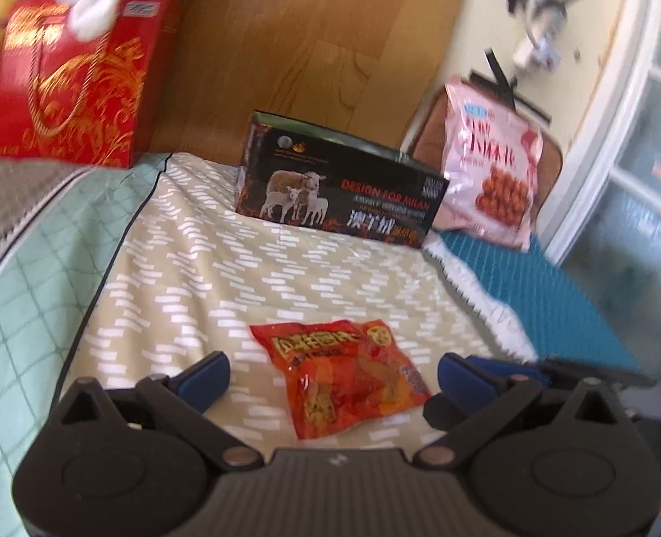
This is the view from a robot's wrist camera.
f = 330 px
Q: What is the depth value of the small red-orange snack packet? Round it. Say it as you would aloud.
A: Sixteen centimetres
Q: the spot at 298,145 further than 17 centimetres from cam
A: Yes
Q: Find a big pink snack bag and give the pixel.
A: 492,173
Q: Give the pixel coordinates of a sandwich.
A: No sandwich in this image
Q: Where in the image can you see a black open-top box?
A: 338,196
